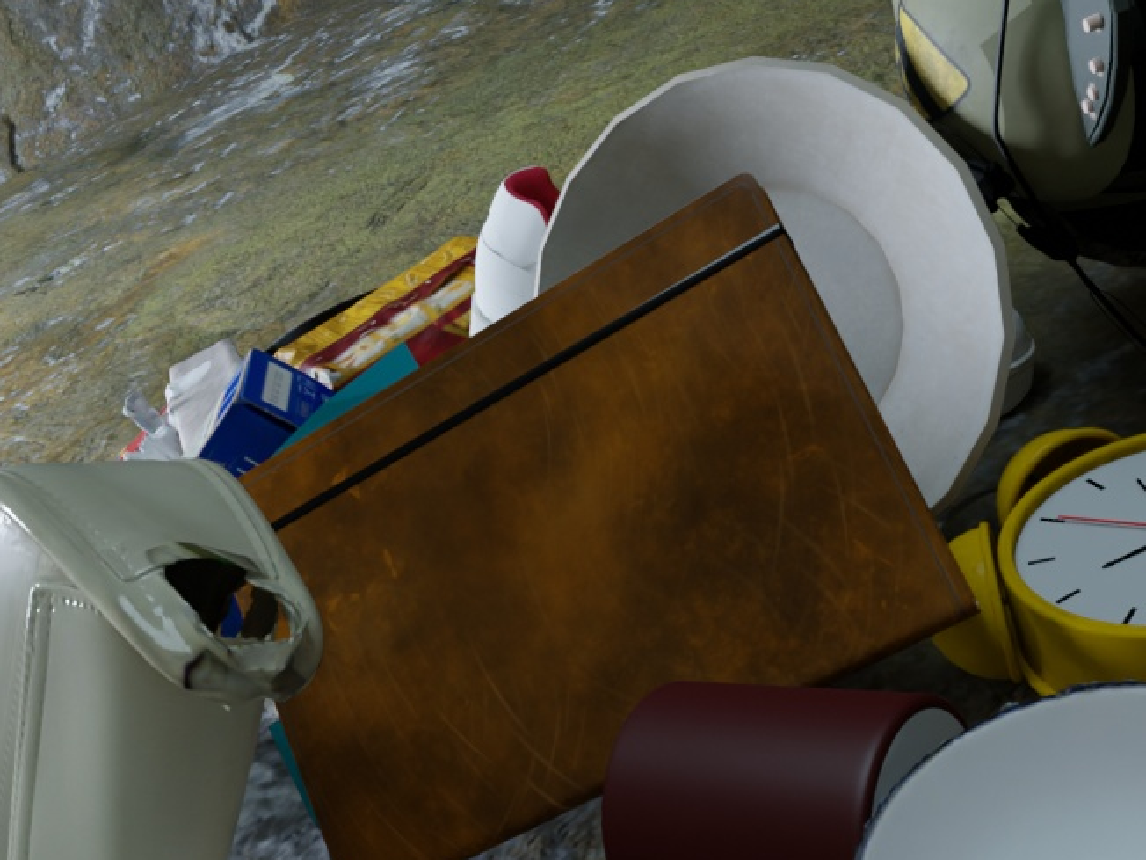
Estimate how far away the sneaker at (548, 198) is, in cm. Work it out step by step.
Edges: (475, 247), (1034, 343)
Physical size across the line of sight ≈ 23.3 cm
Size in the image = √((1034 − 475)² + (343 − 247)²) = 567 px
Focal length ≈ 1610 px
Distance from the camera = focal length × physical size ÷ size in the image = 1610 × 23.3 ÷ 567 = 66.2 cm
